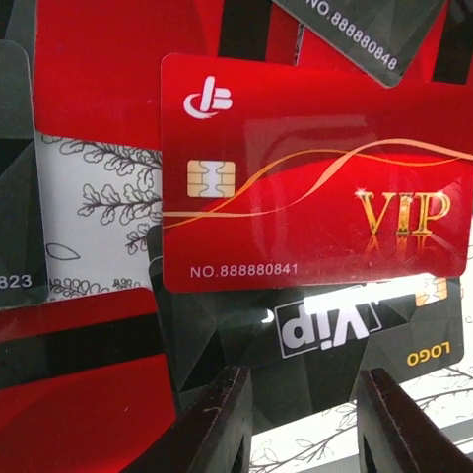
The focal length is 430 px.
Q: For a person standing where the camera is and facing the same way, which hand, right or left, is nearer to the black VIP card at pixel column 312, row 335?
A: right
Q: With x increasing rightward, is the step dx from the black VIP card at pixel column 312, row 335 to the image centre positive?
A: no
